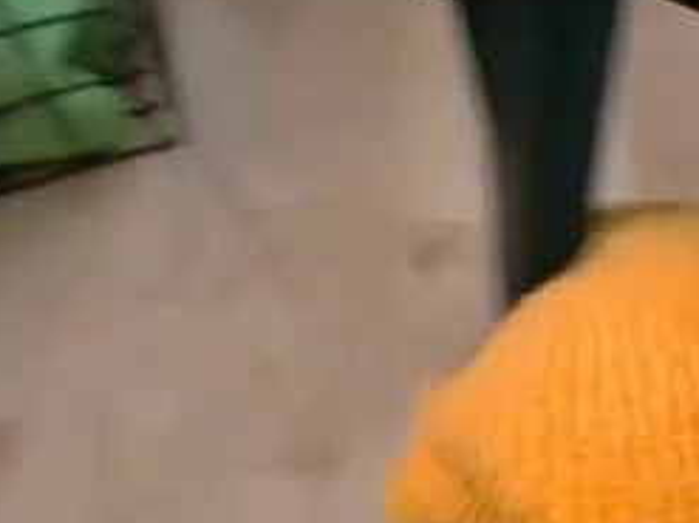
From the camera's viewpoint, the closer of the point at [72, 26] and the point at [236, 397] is the point at [236, 397].
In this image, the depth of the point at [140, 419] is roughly 291 millimeters.
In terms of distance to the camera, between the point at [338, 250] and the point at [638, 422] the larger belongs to the point at [338, 250].
